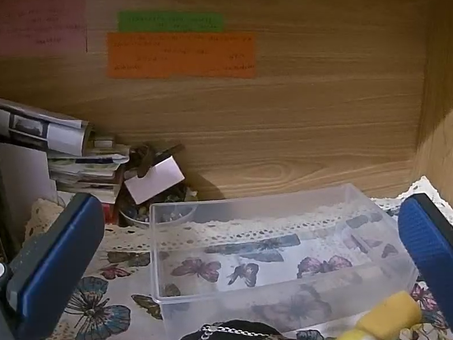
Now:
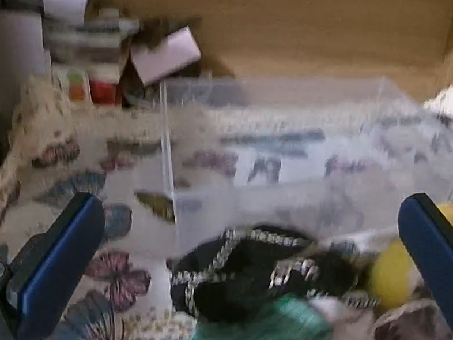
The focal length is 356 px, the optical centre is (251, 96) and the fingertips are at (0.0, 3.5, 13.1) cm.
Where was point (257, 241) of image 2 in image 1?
[226, 333]
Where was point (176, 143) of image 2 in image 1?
[167, 254]
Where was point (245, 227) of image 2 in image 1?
[219, 323]
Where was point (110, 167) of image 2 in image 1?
[111, 276]
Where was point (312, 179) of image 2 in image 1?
[285, 280]
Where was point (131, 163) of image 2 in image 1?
[128, 272]
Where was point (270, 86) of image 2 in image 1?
[248, 201]
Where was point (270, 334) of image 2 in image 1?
out of view
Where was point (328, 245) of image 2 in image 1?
[294, 334]
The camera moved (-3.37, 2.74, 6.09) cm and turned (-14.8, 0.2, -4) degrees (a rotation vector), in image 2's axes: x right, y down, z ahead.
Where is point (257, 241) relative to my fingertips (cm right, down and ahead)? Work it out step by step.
In image 1: (226, 333)
Lens distortion: too large to triangulate
Depth ~ 19.4 cm
Right of the camera ~ 0.4 cm
Down from the camera ~ 8.4 cm
Offset = (right, down, depth) - fingertips = (0.4, 8.4, 19.4) - (0.0, 3.5, 13.1) = (0.4, 4.9, 6.3) cm
Would closing now pinch that exact spot? no
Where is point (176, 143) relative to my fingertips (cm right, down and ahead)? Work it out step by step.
In image 1: (167, 254)
Lens distortion: too large to triangulate
Depth ~ 37.0 cm
Right of the camera = (x - centre x) * depth / focal length = (176 - 251) * 37.0 / 356 = -7.8 cm
Down from the camera = (y - centre y) * depth / focal length = (143 - 96) * 37.0 / 356 = 4.9 cm
Offset = (right, down, depth) - fingertips = (-7.8, 4.9, 37.0) - (0.0, 3.5, 13.1) = (-7.8, 1.4, 23.9) cm
Would closing now pinch that exact spot? no
